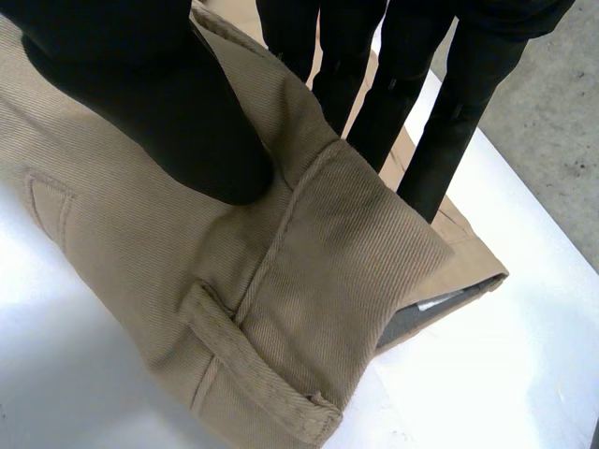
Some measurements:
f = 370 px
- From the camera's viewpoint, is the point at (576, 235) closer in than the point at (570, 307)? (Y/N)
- N
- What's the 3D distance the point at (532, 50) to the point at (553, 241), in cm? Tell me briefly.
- Somewhere around 30.9 cm.
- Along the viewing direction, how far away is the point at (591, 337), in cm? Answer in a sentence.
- Its depth is about 41.3 cm.
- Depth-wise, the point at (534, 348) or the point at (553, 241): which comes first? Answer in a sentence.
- The point at (534, 348) is closer.
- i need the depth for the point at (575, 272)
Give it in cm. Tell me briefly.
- Maybe 51.2 cm.
